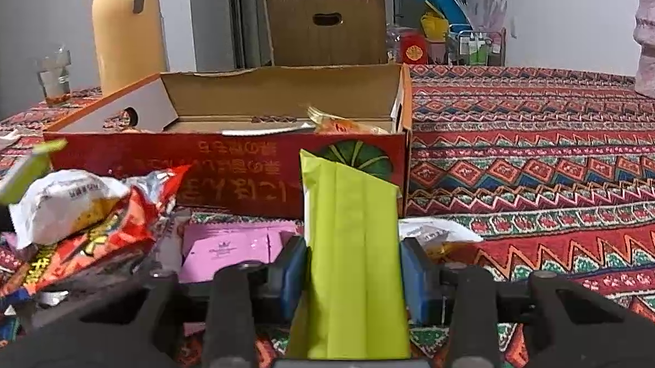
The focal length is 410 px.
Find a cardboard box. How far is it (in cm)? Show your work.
Position in the image: (316, 25)
Endpoints: (268, 29), (385, 24)
Size in the image = sqrt((385 - 268)**2 + (29 - 24)**2) = 117 px
True size ~ 37.3 cm
Distance from the camera = focal length * true size / size in the image = 410 * 37.3 / 117 = 130.7 cm
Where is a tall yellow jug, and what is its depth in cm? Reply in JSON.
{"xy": [128, 30], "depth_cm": 63.4}
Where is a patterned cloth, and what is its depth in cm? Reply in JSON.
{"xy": [584, 178], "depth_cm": 33.6}
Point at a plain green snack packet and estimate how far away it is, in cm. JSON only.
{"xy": [356, 318], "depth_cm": 10.5}
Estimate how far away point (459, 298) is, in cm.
8.2
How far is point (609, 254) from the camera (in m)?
0.233
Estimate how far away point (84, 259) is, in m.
0.147
